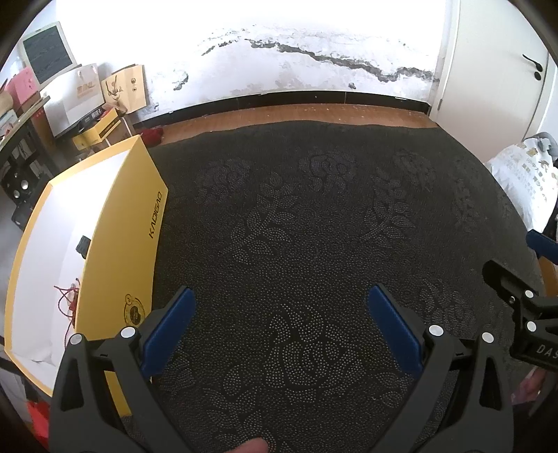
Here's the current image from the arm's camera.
(1) Which is closer to where the photo was taken from, the yellow box at column 119, row 244 or the dark patterned cloth at column 296, row 227?
a. the yellow box
b. the dark patterned cloth
Solution: a.
(2) Estimate the camera's range to pixel column 291, row 117.
a. 576 millimetres
b. 1263 millimetres
c. 1870 millimetres
d. 853 millimetres
Solution: b.
(3) i need the depth for pixel column 103, row 238
a. 227 millimetres
b. 138 millimetres
Solution: b.
(4) does pixel column 185, row 242 sit closer to the lens than pixel column 359, row 337 does
a. No
b. Yes
Solution: a.
(5) Range to pixel column 271, row 386?
a. 84 millimetres
b. 154 millimetres
Solution: b.
(6) Quick one: depth of pixel column 400, row 285?
a. 80 millimetres
b. 127 millimetres
c. 201 millimetres
Solution: c.
(7) Say the depth of pixel column 141, row 179.
a. 217 millimetres
b. 45 millimetres
c. 99 millimetres
d. 477 millimetres
Solution: a.
(8) Find the distance between the dark patterned cloth at column 296, row 227 and the yellow box at column 119, row 244.
a. 92 millimetres
b. 891 millimetres
c. 196 millimetres
d. 417 millimetres
Solution: c.
